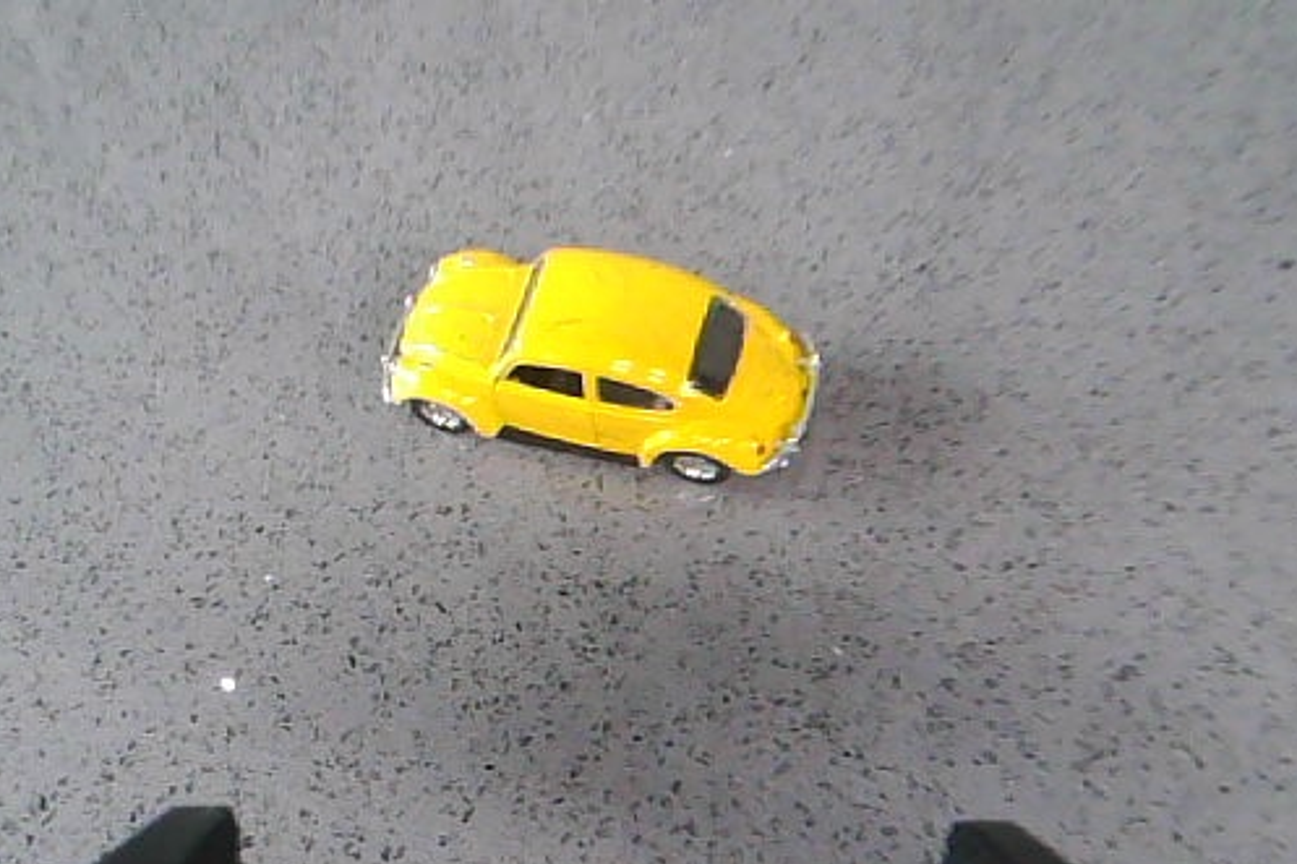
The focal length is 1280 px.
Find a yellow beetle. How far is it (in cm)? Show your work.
Pixel: (593, 351)
Edges: (406, 316), (813, 398)
Size in the image = √((813 − 406)² + (398 − 316)²) = 415 px
Physical size ≈ 10.5 cm
Depth = focal length × physical size ÷ size in the image = 1280 × 10.5 ÷ 415 = 32.4 cm
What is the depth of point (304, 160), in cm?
38.6
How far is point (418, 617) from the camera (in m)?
0.319
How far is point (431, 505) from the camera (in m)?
0.332
